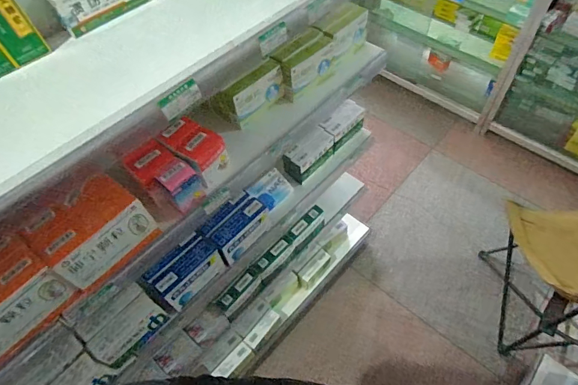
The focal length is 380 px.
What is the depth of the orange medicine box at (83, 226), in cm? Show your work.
Edge pixels: (47, 266), (136, 197)
True size ≈ 17.8 cm
Apparent size = √((136 - 47)² + (266 - 197)²) = 113 px
Depth = focal length · true size / apparent size = 380 · 17.8 / 113 = 59.9 cm
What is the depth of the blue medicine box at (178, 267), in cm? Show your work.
Edge pixels: (154, 299), (213, 244)
True size ≈ 18.7 cm
Apparent size = √((213 - 154)² + (299 - 244)²) = 81 px
Depth = focal length · true size / apparent size = 380 · 18.7 / 81 = 87.7 cm
